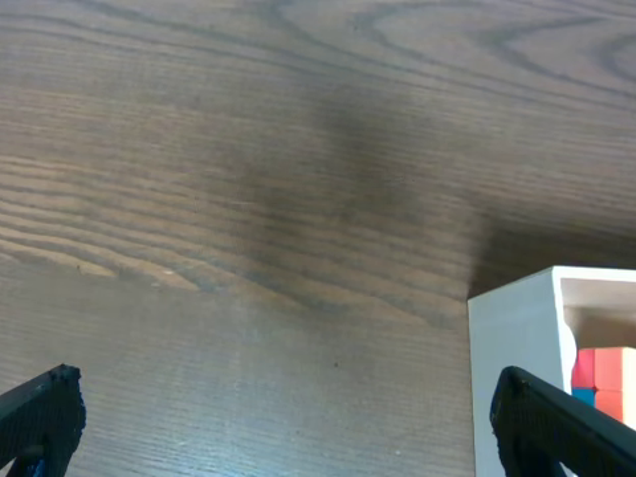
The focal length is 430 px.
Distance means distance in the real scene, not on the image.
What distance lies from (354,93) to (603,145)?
0.654ft

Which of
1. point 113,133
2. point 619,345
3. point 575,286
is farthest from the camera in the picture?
point 113,133

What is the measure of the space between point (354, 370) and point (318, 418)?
39mm

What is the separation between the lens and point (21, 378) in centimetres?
27.2

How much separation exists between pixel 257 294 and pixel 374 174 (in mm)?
127

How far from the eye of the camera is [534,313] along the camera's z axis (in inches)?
8.83

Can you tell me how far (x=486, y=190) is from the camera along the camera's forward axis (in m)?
0.337

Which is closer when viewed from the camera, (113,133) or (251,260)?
(251,260)

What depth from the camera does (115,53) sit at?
0.351m

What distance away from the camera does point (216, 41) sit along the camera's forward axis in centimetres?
36.1

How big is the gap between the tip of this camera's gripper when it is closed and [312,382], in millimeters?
201

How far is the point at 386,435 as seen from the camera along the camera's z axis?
0.280m

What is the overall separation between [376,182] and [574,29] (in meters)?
0.229

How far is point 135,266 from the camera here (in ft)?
0.982

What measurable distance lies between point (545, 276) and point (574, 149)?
0.605 ft

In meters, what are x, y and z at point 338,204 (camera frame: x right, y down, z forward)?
(0.015, -0.025, 0.325)

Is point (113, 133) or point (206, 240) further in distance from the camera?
point (113, 133)

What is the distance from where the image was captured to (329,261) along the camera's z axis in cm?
31.1

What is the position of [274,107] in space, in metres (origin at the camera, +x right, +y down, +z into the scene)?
(-0.035, -0.105, 0.345)

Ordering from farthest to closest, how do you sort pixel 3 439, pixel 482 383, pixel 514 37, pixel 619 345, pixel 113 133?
pixel 514 37 > pixel 113 133 > pixel 619 345 > pixel 482 383 > pixel 3 439

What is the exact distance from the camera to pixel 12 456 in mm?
71

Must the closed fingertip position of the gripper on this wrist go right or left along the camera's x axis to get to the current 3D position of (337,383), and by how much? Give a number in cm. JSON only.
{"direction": "right", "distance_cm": 2.1}

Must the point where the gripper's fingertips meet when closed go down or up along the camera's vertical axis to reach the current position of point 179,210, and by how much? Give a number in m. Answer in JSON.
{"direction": "up", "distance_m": 0.055}

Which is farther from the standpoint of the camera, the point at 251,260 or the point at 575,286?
the point at 251,260

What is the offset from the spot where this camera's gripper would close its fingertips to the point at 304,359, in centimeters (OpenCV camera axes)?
(-0.1, 4.8, 19.5)

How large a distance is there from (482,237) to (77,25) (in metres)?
0.380

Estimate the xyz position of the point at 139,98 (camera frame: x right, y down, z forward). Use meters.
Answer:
(-0.146, -0.114, 0.340)
